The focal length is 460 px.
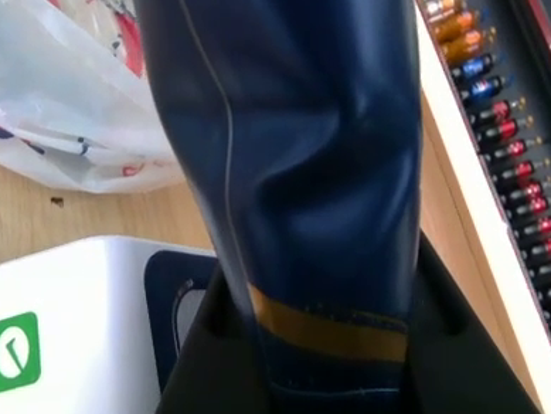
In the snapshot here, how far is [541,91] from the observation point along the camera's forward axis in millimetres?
2402

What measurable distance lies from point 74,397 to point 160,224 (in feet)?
0.491

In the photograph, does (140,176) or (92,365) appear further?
(140,176)

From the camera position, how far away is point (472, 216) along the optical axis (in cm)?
36.8

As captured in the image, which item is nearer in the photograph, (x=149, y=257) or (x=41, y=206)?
(x=149, y=257)

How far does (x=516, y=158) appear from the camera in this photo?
2419 millimetres

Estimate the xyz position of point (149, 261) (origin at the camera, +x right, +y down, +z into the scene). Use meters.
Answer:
(-0.038, 0.017, 0.142)

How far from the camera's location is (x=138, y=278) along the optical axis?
0.448 feet

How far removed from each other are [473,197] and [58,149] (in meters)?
0.305

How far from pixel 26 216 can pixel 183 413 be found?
5.87 inches

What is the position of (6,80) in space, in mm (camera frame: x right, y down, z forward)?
(-93, -44, 163)

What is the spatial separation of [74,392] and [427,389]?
96 millimetres

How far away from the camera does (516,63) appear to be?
7.927 feet

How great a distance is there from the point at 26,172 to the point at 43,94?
0.098 feet

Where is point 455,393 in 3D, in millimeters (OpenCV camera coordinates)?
(27, 28, 69)

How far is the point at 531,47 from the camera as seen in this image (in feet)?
7.943

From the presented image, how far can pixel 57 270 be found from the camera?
0.445 ft

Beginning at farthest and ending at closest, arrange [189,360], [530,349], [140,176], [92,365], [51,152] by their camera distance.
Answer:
[530,349]
[140,176]
[51,152]
[92,365]
[189,360]

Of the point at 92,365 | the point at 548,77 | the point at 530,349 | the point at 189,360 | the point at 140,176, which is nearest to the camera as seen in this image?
the point at 189,360

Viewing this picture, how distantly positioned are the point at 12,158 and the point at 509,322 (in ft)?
1.146

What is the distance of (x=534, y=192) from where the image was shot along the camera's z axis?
2.392 meters

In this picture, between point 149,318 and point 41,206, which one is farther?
point 41,206

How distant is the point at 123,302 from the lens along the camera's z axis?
13.1 cm
